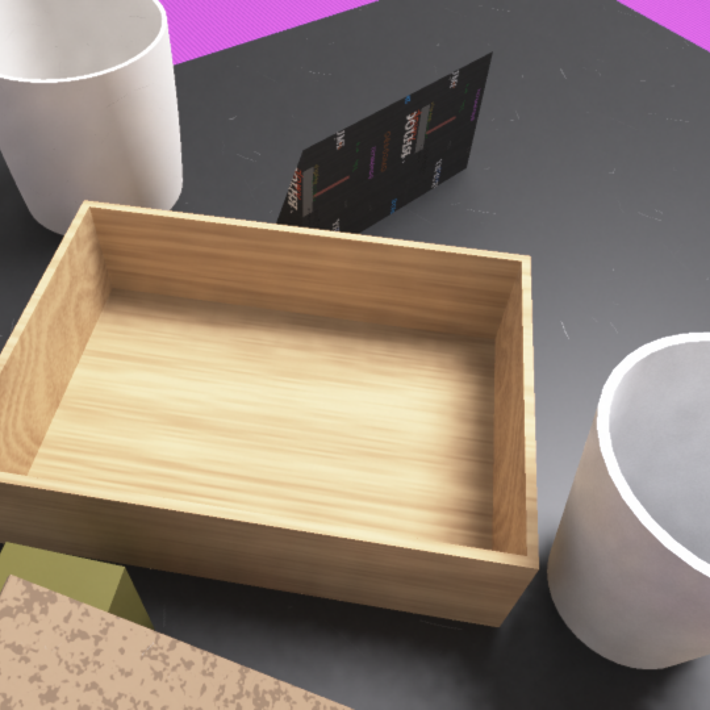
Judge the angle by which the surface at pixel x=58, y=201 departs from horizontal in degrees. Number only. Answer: 86
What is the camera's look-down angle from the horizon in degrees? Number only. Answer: 52
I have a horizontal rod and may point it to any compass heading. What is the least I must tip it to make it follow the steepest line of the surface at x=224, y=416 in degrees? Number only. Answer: 0
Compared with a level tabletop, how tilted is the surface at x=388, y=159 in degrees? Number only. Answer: 90
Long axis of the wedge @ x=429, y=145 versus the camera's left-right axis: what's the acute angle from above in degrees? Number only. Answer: 43
